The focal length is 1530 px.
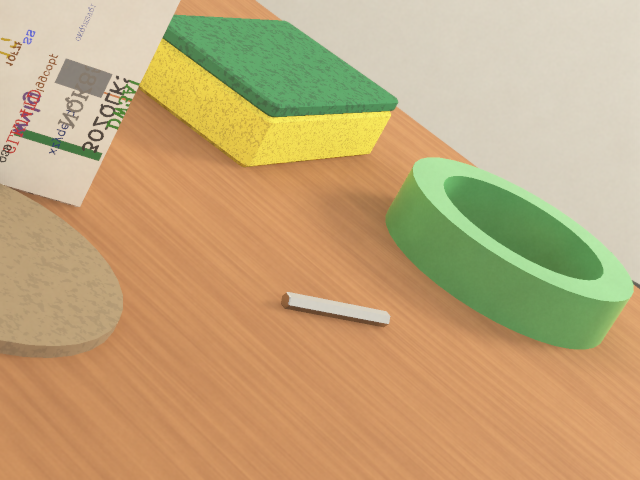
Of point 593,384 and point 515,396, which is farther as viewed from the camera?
point 593,384

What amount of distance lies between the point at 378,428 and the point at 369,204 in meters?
0.189

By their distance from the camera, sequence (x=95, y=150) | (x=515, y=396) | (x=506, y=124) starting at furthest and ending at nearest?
1. (x=506, y=124)
2. (x=515, y=396)
3. (x=95, y=150)

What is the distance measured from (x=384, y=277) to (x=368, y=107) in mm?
111

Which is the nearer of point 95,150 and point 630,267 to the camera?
point 95,150

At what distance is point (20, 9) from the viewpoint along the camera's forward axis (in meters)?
0.459

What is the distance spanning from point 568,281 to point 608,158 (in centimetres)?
303.9

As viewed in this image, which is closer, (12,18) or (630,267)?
(12,18)

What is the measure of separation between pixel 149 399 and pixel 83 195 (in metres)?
0.105

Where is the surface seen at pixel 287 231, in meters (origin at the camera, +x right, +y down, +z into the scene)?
(-0.012, -0.003, 0.572)

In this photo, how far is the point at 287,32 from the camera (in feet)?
2.285

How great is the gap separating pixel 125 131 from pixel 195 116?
0.042 m

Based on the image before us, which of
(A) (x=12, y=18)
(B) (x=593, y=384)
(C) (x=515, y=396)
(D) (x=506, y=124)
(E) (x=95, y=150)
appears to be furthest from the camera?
(D) (x=506, y=124)

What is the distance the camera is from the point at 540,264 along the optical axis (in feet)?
2.211

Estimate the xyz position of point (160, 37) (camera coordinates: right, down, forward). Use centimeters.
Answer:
(-5.0, -6.3, 47.8)

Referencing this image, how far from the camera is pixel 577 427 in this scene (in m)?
0.544

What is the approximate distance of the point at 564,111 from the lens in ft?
11.690

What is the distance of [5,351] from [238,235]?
0.516ft

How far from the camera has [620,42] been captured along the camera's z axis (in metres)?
3.493

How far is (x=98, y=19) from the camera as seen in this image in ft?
1.537

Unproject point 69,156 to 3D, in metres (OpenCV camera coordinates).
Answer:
(-0.080, -0.027, 0.490)

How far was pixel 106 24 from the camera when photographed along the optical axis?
0.470 meters

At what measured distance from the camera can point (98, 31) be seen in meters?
0.471
